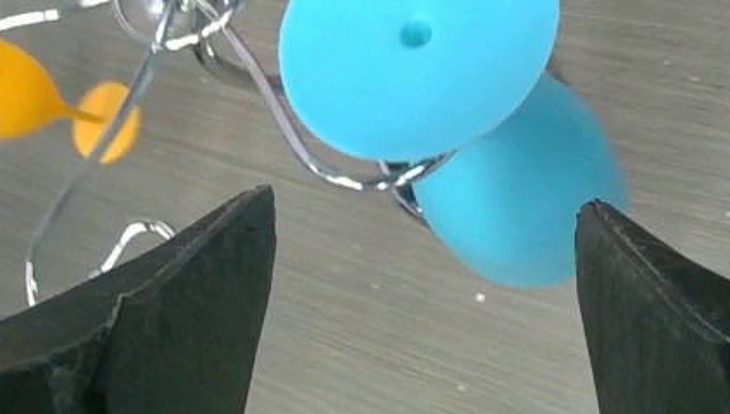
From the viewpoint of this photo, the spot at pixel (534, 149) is 24.8 centimetres away.
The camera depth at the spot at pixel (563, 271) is 29.9 centimetres.
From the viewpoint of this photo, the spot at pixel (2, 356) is 7.4 centimetres away.
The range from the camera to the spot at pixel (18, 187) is 73.8 centimetres.
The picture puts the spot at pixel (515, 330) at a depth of 51.1 centimetres.
